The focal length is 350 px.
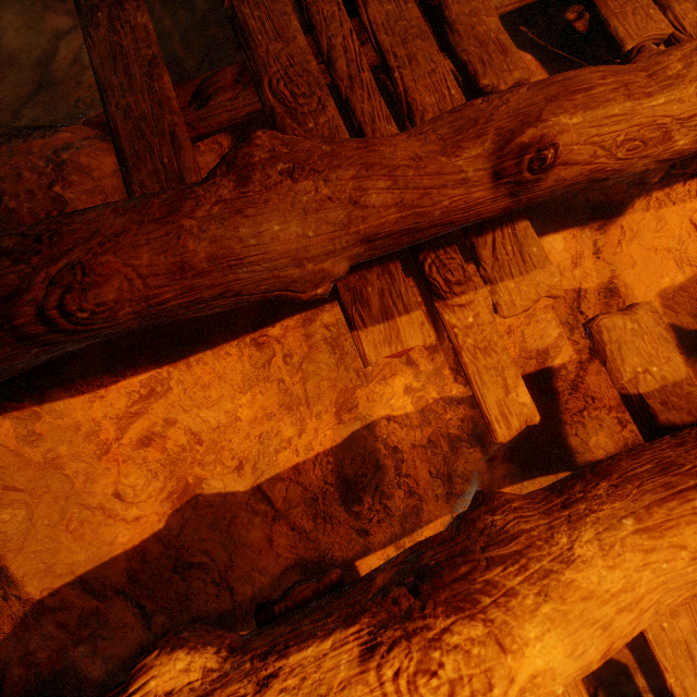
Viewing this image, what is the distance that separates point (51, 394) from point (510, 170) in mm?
1552

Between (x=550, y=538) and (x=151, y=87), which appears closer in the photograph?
(x=550, y=538)

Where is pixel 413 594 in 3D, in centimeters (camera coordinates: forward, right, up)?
(73, 14, -52)

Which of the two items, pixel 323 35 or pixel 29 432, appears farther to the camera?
pixel 323 35

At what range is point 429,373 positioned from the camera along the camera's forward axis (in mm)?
1598

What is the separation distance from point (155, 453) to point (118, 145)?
1.09 meters

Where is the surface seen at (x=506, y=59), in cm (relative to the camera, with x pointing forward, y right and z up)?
(137, 62, 114)

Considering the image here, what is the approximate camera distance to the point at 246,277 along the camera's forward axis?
0.88 m

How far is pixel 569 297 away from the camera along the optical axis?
1580mm

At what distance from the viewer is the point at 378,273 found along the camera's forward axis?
1.15m

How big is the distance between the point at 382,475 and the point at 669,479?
99cm

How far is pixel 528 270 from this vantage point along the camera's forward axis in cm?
120

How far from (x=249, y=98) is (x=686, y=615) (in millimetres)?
2258

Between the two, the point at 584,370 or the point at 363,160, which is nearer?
the point at 363,160

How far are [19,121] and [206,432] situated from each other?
186cm

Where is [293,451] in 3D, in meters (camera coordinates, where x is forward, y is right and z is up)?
(1.48, -0.23, -0.44)

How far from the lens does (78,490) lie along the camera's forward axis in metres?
1.22

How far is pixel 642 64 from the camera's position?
1091 mm

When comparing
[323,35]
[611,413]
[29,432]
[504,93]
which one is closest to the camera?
[504,93]

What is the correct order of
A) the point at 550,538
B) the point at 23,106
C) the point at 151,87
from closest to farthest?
the point at 550,538 → the point at 151,87 → the point at 23,106

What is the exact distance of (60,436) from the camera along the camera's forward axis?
1165 millimetres

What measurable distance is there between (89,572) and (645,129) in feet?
7.66

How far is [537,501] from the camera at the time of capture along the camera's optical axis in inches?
34.9
